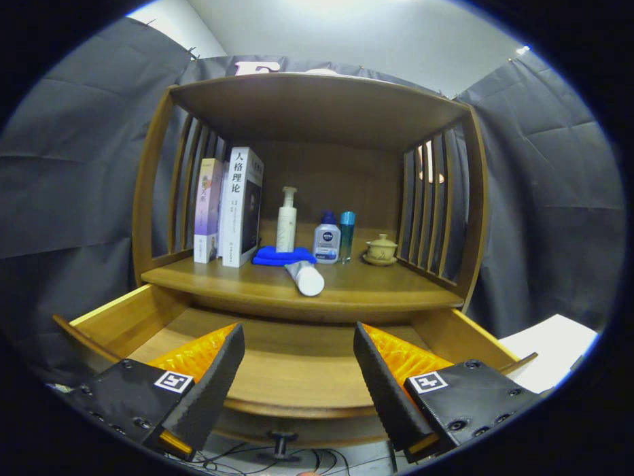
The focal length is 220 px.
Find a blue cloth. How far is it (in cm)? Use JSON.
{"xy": [267, 257], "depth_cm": 46.5}
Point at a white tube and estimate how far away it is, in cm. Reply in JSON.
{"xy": [303, 273], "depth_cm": 30.9}
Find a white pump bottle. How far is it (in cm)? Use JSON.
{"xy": [285, 236], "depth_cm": 52.4}
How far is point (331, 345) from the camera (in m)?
0.346
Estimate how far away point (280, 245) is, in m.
0.525
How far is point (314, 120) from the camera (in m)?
0.448
